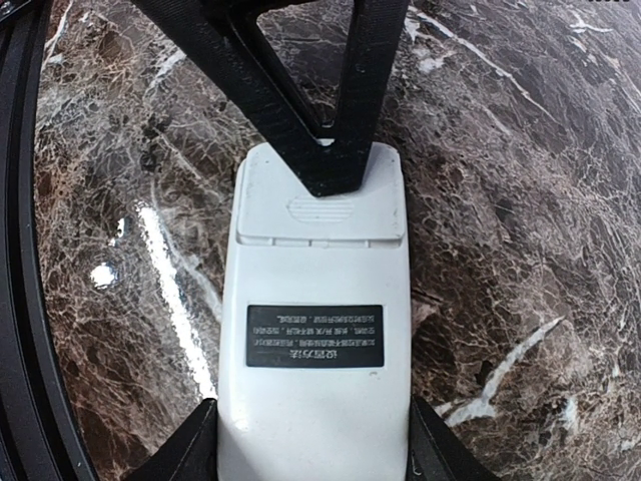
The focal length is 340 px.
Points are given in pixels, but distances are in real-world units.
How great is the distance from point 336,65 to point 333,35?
2.3 cm

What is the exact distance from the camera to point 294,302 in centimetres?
9.2

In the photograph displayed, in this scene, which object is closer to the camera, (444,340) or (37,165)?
(444,340)

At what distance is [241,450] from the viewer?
7.9 cm

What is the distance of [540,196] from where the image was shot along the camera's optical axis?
0.394ft

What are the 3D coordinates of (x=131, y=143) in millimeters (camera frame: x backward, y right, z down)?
(-128, -76, -41)

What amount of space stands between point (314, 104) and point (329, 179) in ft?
0.17

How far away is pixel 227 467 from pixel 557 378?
116mm

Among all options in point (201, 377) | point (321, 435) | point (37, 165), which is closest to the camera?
point (321, 435)

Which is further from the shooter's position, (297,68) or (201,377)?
(297,68)

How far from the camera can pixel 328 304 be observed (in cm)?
9.2

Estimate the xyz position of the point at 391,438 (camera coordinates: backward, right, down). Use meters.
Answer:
(-0.079, 0.021, 0.052)

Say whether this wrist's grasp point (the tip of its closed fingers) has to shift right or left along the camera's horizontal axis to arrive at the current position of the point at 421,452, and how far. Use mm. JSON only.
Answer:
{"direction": "right", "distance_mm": 29}

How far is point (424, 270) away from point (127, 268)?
0.10 meters

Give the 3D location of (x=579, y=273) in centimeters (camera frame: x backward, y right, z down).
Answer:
(-11.0, 10.9, 1.3)

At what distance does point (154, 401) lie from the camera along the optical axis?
98mm

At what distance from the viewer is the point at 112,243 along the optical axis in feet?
0.38

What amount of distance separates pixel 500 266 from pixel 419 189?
0.135ft

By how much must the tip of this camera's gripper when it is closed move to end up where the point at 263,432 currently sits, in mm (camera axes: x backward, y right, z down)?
(13, -13, -2)

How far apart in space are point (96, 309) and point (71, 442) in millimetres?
54

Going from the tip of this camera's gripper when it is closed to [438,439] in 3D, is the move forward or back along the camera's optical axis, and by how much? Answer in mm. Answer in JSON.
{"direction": "back", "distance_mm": 24}

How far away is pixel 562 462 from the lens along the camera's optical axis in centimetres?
8.7

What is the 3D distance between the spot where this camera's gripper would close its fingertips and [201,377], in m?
0.04

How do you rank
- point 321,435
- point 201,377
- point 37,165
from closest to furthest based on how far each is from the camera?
1. point 321,435
2. point 201,377
3. point 37,165

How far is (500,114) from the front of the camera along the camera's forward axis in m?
0.13

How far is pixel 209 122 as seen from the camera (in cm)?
13.0

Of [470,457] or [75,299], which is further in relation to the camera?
[75,299]
